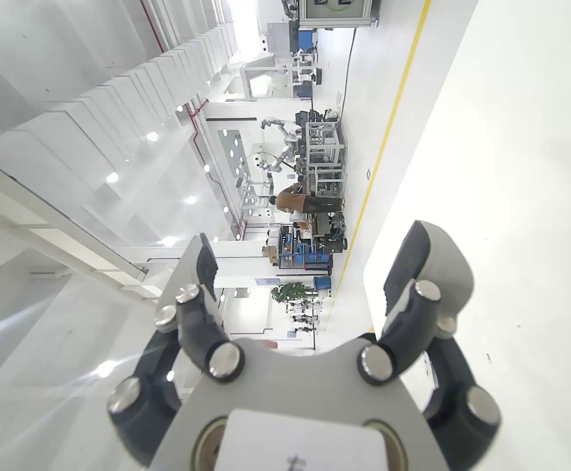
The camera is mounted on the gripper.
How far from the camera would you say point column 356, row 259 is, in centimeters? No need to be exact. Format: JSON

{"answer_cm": 343}

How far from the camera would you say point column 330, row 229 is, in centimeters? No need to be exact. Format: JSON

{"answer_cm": 453}

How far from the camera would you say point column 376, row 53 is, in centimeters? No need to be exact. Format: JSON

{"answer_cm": 237}

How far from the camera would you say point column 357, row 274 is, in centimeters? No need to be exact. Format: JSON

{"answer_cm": 338}

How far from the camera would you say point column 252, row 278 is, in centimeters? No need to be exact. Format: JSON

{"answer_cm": 598}

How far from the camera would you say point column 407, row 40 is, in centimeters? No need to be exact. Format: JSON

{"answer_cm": 170}

